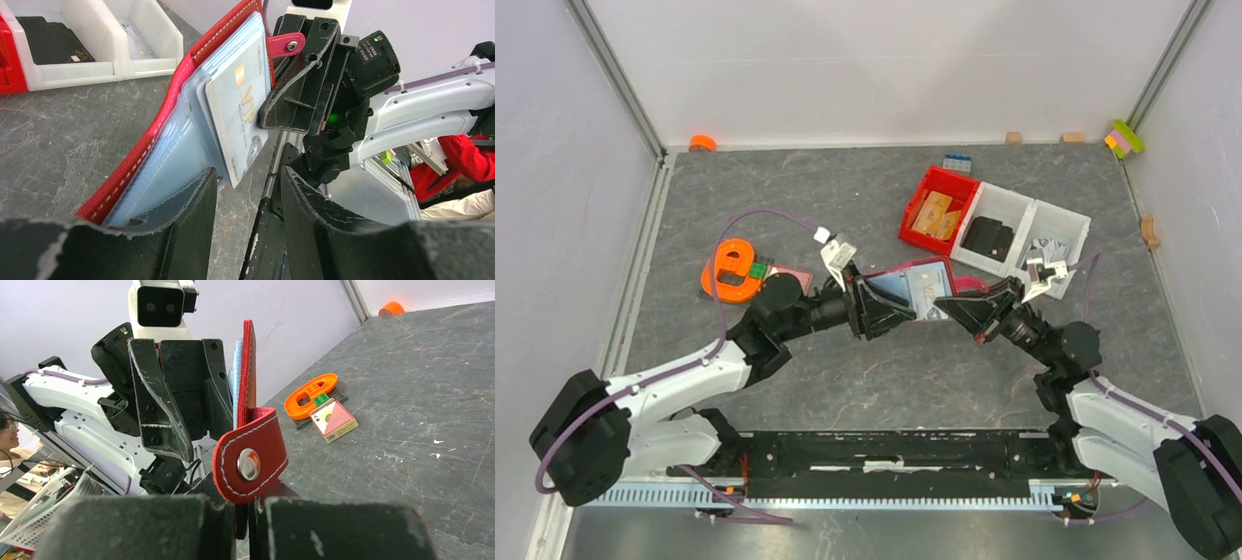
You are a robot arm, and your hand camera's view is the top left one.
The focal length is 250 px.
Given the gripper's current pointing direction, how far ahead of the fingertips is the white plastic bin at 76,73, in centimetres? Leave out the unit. 20.2
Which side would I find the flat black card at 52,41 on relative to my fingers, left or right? left
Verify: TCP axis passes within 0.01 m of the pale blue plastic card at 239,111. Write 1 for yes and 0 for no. 0
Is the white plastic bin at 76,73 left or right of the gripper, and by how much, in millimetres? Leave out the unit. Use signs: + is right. -230
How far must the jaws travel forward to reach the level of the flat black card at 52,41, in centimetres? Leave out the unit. 26.8
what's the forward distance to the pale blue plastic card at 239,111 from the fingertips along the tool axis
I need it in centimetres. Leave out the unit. 2.6
